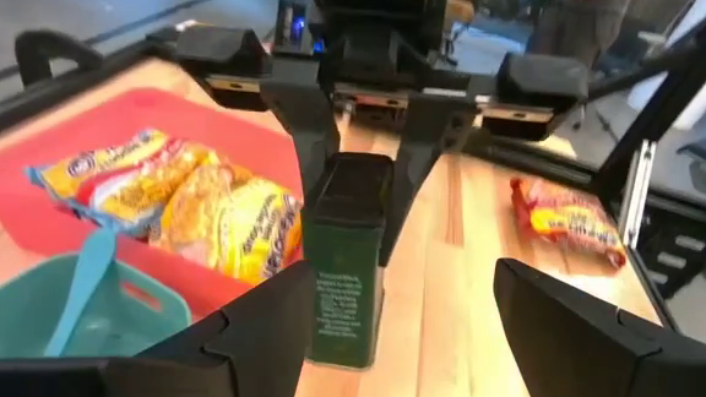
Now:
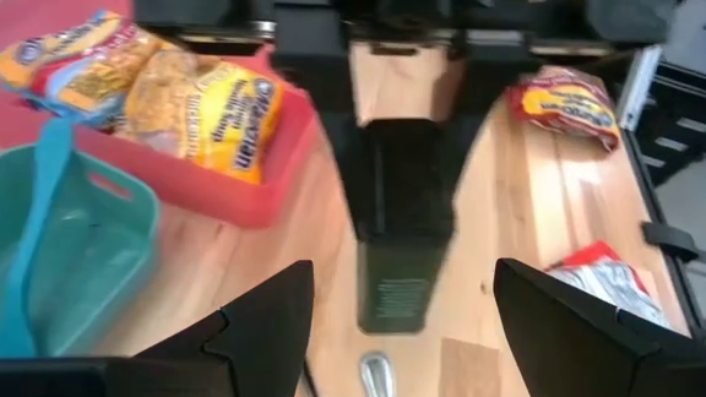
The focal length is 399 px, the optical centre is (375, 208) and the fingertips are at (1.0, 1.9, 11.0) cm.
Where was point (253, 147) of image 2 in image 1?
[279, 258]
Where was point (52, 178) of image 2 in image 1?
[89, 284]
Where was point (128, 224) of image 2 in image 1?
[150, 336]
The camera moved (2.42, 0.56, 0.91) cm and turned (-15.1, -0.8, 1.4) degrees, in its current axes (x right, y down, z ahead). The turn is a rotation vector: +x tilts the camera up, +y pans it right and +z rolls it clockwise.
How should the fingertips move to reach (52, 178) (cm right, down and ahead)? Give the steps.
Same point in image 1: (89, 284)
Lens distortion: small
Corrected for the turn = (89, 284) rotated by (15.1, 0.8, -1.4) degrees = (103, 184)
Shift in x = 103 - 52 = 51 px
Pixels from centre = 103 - 375 = -272 px
Depth = (focal length × move right - pixels from centre × move ahead) / shift = (399 × 2.42 - (-272) × 0.91) / 51 = (965.58 - (-247.52)) / 51 = 1213.1 / 51 = 23.8 cm
Right of the camera ≈ -19.6 cm
Down from the camera ≈ -1.8 cm
Offset = (right, down, depth) - fingertips = (-19.6, -1.8, 23.8) - (1.0, 1.9, 11.0) = (-20.6, -3.7, 12.8) cm
Between the fingers? no
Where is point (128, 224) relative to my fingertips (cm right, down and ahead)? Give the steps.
Same point in image 1: (150, 336)
Lens distortion: small
Corrected for the turn = (150, 336) rotated by (15.1, 0.8, -1.4) degrees = (170, 231)
Shift in x = 170 - 128 = 42 px
Pixels from centre = 170 - 375 = -205 px
Depth = (focal length × move right - pixels from centre × move ahead) / shift = (399 × 2.42 - (-205) × 0.91) / 42 = (965.58 - (-186.55)) / 42 = 1152.13 / 42 = 27.4 cm
Right of the camera ≈ -17.2 cm
Down from the camera ≈ 1.1 cm
Offset = (right, down, depth) - fingertips = (-17.2, 1.1, 27.4) - (1.0, 1.9, 11.0) = (-18.2, -0.8, 16.4) cm
Between the fingers? no
